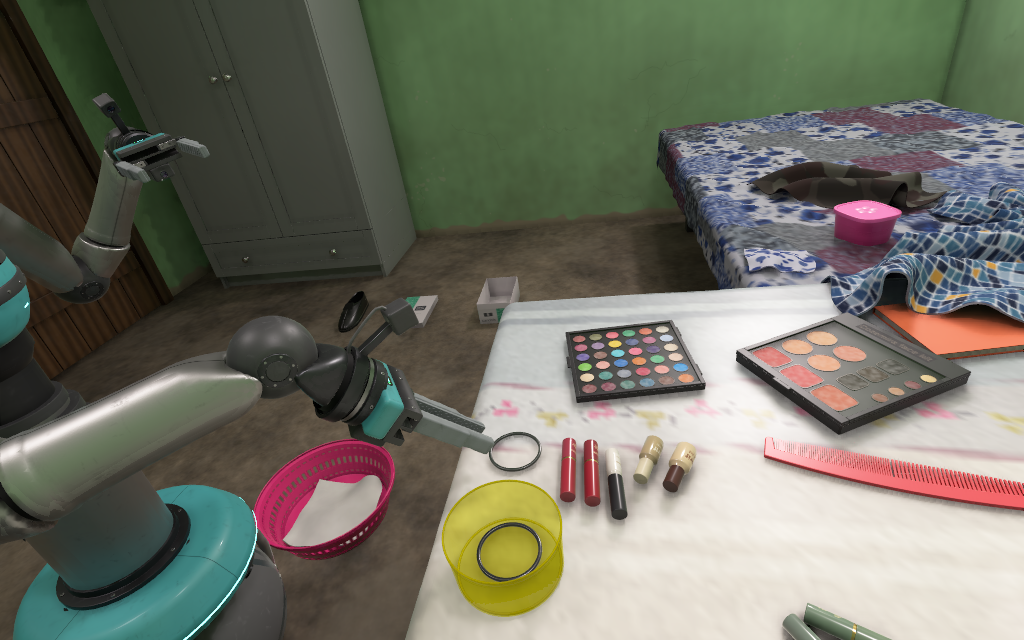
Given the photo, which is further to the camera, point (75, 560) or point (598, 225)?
point (598, 225)

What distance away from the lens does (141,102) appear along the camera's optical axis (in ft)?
7.970

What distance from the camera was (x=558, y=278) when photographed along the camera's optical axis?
8.036ft

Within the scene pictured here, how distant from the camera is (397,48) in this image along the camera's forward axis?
2.696 meters

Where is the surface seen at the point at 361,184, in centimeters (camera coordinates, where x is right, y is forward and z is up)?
(-74.6, 253.0, 67.2)

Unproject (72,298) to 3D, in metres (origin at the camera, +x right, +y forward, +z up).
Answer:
(-0.803, 0.932, 0.039)

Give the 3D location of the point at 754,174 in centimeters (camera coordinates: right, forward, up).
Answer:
(82.8, 174.2, 49.7)

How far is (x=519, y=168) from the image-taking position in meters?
2.934

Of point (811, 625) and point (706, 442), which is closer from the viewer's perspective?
point (811, 625)

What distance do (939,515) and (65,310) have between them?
121.79 inches

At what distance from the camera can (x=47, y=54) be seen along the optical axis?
234.5 cm

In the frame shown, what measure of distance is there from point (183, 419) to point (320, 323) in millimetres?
2114

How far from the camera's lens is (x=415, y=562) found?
1.219 metres

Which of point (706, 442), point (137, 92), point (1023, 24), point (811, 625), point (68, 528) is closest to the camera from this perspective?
point (811, 625)

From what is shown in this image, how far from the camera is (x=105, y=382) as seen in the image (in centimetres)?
218.9

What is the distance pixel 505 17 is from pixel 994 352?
8.306 feet

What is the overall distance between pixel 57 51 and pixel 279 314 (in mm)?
1575

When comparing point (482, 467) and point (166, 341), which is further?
point (166, 341)

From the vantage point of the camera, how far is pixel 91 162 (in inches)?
97.46

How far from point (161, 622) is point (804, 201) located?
5.637 feet

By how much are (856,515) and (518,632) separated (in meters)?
0.353

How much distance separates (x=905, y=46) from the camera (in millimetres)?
2404

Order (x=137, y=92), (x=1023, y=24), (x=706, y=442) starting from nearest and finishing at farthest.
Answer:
1. (x=706, y=442)
2. (x=1023, y=24)
3. (x=137, y=92)
